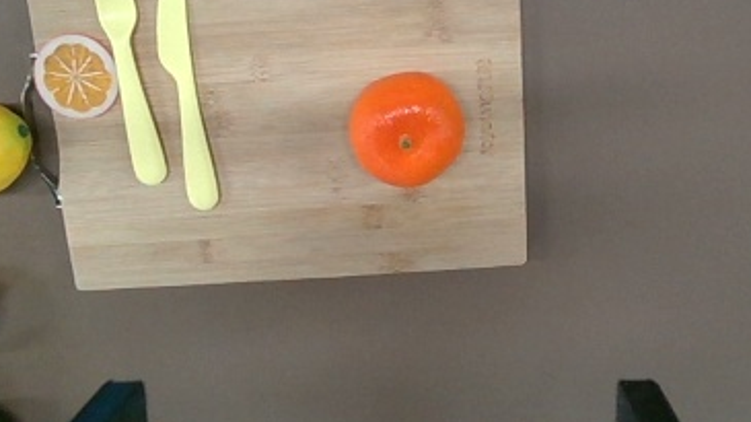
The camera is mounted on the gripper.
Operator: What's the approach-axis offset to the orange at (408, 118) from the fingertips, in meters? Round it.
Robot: Around 0.34 m to go.
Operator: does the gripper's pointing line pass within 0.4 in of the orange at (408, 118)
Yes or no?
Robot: No
